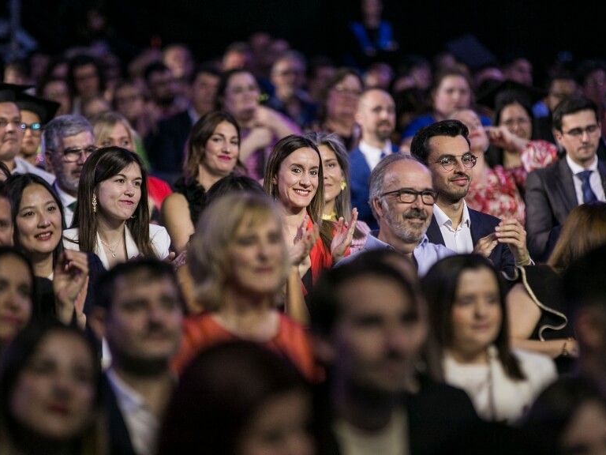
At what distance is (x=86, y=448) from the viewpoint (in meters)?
6.33

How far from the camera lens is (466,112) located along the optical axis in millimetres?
14357

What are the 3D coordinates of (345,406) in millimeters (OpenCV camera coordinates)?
(117, 496, 6206)

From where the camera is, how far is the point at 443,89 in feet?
57.0

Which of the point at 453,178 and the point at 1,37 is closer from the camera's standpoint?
the point at 453,178

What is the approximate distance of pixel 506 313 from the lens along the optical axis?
7.64m

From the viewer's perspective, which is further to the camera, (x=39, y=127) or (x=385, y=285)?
(x=39, y=127)

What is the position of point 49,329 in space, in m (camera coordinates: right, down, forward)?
(-0.73, 0.29, 6.41)

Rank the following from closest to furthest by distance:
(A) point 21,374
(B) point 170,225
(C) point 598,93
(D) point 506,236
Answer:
(A) point 21,374 < (D) point 506,236 < (B) point 170,225 < (C) point 598,93

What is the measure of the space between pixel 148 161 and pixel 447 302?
9998mm

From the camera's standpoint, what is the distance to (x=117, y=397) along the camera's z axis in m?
6.67

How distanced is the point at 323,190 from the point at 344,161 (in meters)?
1.09

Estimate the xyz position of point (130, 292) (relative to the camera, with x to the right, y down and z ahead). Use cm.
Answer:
(-53, 20, 690)

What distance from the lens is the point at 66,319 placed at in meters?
8.99

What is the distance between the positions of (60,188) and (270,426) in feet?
25.9

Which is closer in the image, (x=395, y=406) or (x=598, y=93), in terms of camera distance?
(x=395, y=406)

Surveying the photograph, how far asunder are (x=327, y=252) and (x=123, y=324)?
4353 millimetres

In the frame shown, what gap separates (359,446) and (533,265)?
3.54 metres

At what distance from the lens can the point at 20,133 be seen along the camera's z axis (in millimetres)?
13714

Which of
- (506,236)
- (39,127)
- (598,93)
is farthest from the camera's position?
(598,93)

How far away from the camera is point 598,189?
1365cm

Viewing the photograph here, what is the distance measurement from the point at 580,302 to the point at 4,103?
7.50m

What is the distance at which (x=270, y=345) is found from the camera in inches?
276
